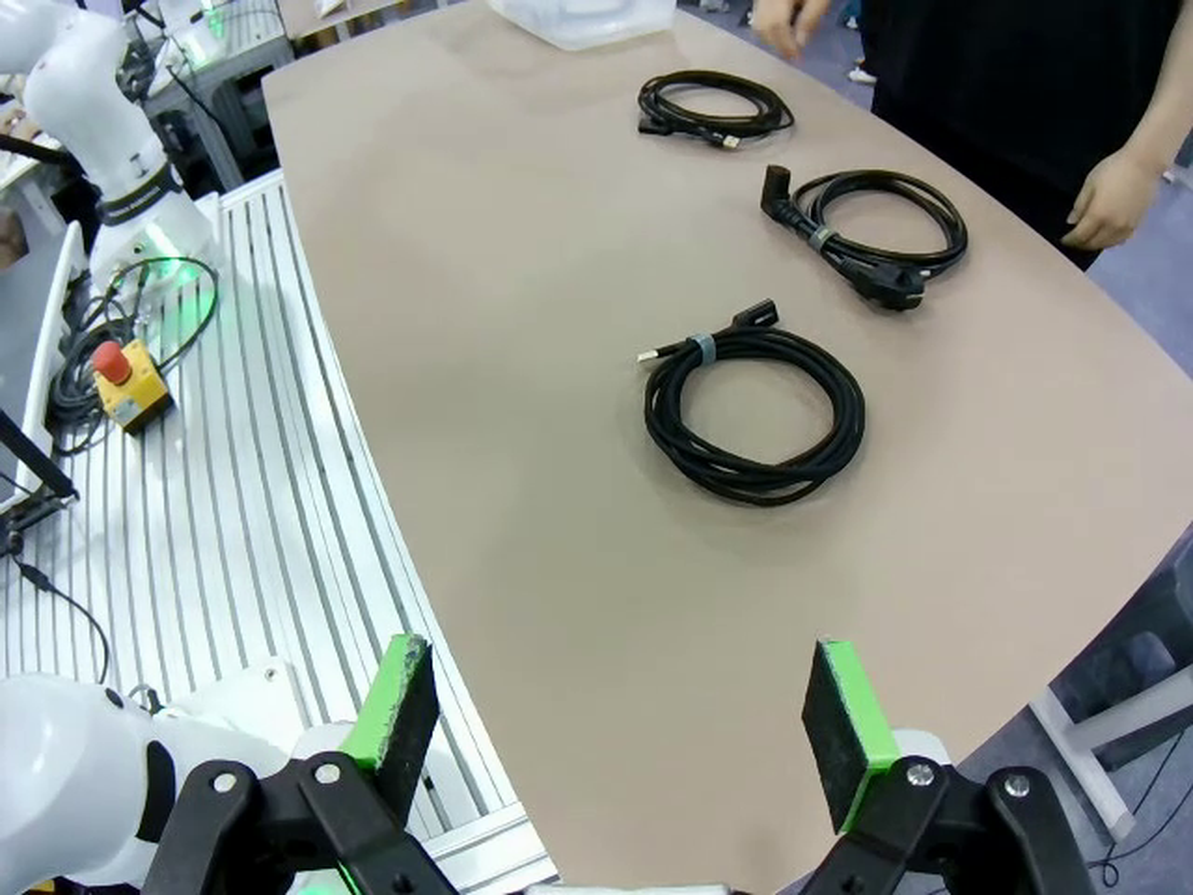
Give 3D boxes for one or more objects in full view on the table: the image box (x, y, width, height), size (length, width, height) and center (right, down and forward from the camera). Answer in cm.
coiled black cable: [638, 300, 227, 207], [13.2, 13.2, 2.1], [9.8, -2.5, 40.9] cm

